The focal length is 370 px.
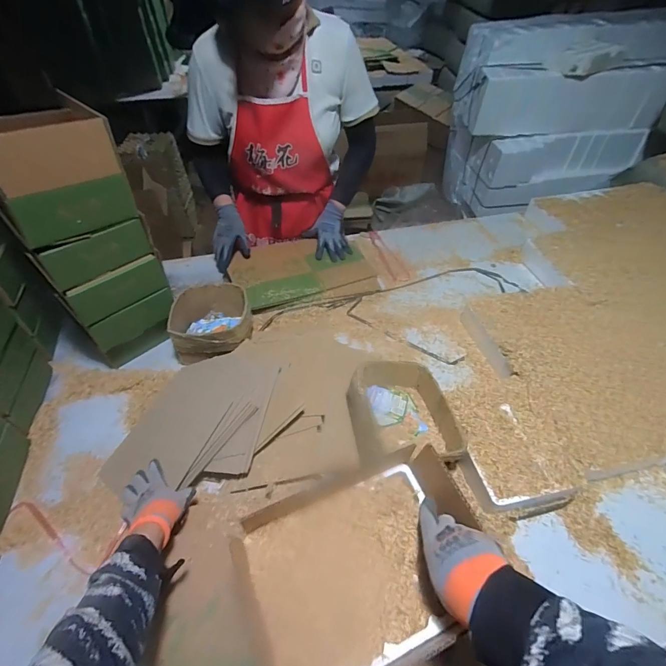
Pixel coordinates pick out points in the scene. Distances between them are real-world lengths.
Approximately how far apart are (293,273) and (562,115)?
1.600 metres

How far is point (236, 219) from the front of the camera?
1.112 m

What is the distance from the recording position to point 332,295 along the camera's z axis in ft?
3.620

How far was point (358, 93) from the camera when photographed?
1050mm

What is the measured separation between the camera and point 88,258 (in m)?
0.733

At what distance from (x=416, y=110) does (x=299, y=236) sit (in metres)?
1.721

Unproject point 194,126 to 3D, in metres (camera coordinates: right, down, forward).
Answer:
(-0.393, -0.583, 1.047)

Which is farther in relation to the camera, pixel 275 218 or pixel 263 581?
pixel 275 218

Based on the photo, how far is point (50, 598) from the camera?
62.0 cm

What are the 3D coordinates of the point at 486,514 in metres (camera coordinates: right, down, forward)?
(0.280, 0.330, 0.673)

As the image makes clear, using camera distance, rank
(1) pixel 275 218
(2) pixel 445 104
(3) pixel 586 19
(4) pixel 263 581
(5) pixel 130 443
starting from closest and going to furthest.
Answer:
(4) pixel 263 581, (5) pixel 130 443, (1) pixel 275 218, (3) pixel 586 19, (2) pixel 445 104

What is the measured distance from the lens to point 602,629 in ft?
0.995

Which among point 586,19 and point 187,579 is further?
point 586,19

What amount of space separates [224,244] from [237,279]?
4.54 inches

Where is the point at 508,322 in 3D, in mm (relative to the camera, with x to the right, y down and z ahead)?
(440, -27, 931)

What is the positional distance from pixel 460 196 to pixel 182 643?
2233 millimetres

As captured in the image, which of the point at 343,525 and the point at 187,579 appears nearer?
the point at 343,525

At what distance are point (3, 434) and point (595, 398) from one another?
46.91 inches

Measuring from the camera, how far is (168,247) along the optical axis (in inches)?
74.55

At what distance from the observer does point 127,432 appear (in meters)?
0.810

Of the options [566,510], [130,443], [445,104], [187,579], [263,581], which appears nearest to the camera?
[263,581]

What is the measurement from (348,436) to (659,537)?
0.590 meters

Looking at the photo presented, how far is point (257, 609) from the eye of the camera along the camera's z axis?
432 mm
